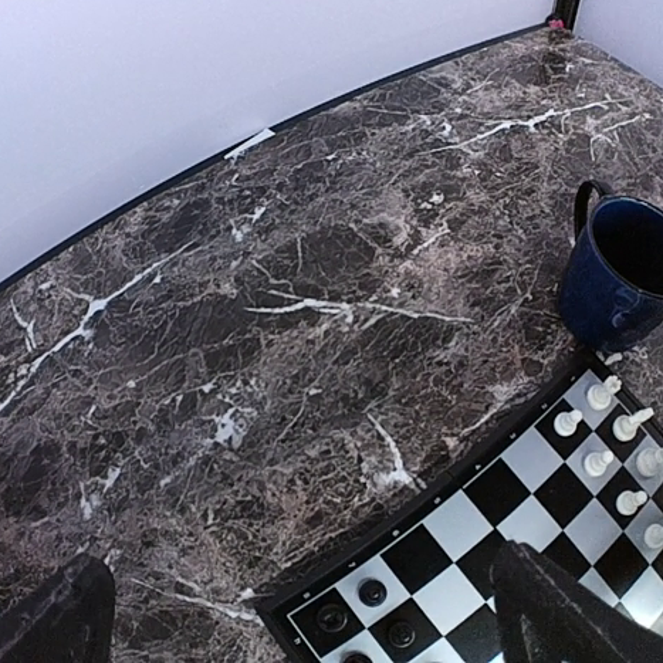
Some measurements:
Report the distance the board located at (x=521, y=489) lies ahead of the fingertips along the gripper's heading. Approx. 14.0 centimeters.
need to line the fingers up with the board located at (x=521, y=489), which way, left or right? Right.
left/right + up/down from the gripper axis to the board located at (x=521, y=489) Right 13.7 centimeters, down 11.3 centimeters.
